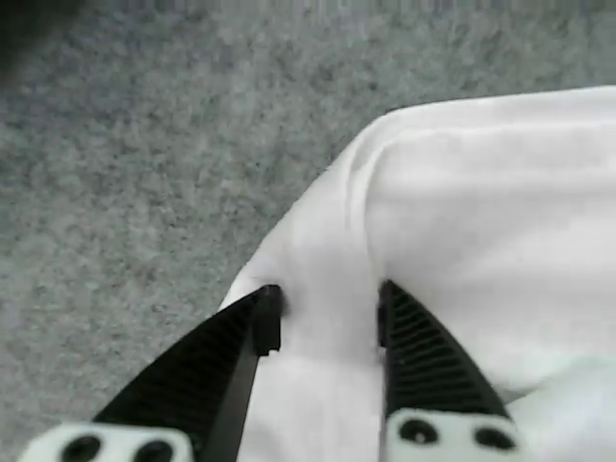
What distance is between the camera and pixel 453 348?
0.097 meters

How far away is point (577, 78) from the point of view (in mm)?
104

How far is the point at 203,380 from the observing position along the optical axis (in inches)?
3.57

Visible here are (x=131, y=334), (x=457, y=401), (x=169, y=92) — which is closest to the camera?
(x=457, y=401)

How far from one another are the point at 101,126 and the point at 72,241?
0.032 metres

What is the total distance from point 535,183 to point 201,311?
9.3 centimetres

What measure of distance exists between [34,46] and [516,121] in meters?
0.113

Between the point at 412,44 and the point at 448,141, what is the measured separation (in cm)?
2.4

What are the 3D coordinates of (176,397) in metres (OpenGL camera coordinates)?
(-0.023, -0.033, -0.086)

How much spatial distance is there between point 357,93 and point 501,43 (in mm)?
34

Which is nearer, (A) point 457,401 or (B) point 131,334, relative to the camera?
(A) point 457,401

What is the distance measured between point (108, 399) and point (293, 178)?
8.7 cm

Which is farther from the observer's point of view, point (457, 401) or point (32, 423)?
point (32, 423)

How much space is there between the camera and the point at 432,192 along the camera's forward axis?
10.8 centimetres

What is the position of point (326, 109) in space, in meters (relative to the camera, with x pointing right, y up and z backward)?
(0.007, 0.028, -0.105)

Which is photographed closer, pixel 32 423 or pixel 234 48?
pixel 234 48

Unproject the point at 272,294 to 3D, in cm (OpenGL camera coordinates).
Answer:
(-0.6, -1.8, -11.8)

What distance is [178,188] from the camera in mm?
111

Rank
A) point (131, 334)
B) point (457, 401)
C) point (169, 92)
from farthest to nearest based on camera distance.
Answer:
1. point (131, 334)
2. point (169, 92)
3. point (457, 401)

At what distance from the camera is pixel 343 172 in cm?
10.7

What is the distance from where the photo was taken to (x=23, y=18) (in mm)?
97

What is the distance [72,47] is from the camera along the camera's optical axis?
10.0 centimetres

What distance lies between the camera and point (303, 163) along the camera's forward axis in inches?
4.30
